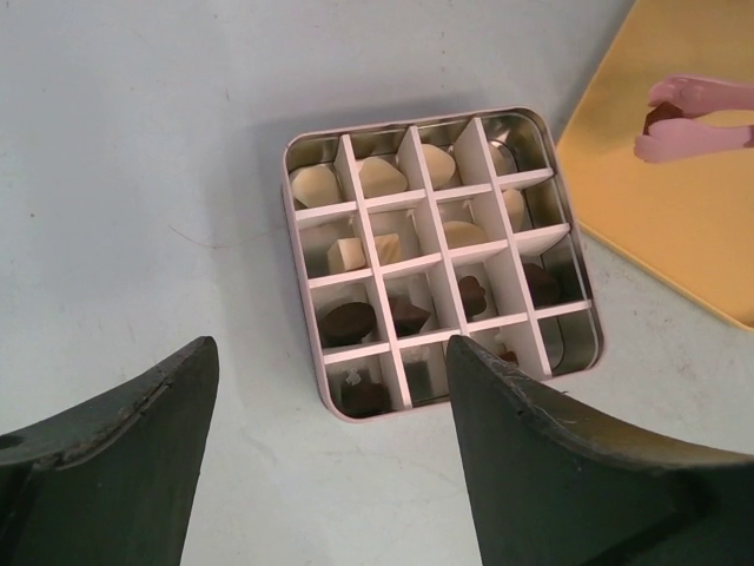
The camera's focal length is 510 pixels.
Question: As a diptych made by cutting this image in two, which panel shows the part of the yellow tray seen at x=715, y=218, right or left?
Answer: right

Question: The yellow tray seen at x=715, y=218 sits toward which compass direction, east or west, if this photo was taken with the camera level and looking north?
Answer: east

